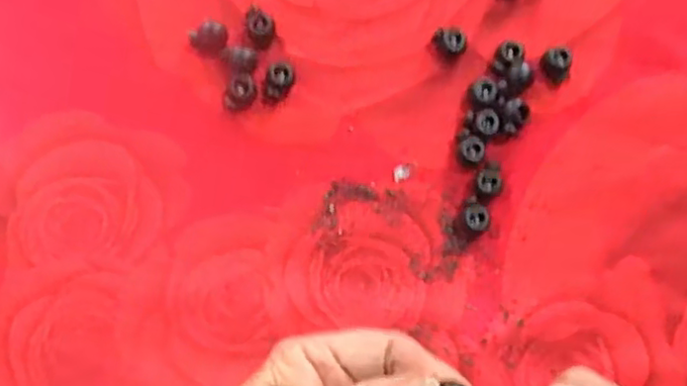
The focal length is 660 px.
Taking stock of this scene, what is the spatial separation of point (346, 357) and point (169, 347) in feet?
0.36

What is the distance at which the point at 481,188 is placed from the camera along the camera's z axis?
13.76 inches

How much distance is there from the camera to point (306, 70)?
1.183ft

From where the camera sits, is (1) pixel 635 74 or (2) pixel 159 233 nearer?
(2) pixel 159 233

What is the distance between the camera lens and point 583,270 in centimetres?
34.8

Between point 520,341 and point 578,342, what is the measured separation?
0.105 ft

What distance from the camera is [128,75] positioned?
1.132ft

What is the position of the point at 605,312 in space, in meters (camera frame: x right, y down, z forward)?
(0.136, 0.064, 0.345)

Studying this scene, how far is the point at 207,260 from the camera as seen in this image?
1.079 feet

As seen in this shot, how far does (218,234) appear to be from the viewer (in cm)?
33.3

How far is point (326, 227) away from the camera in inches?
13.48

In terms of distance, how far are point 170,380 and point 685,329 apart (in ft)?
0.87

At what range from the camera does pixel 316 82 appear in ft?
1.18

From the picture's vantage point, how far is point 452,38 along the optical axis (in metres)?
0.36

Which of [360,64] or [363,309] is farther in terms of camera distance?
[360,64]

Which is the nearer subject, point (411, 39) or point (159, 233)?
point (159, 233)

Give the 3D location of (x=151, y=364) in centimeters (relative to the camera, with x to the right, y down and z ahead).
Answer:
(-9.5, 8.5, 31.2)

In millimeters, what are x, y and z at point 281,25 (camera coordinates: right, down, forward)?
(-34, -87, 365)

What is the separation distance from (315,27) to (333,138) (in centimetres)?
6.1

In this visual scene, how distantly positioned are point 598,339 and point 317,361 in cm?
16.7

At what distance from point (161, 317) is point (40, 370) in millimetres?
64
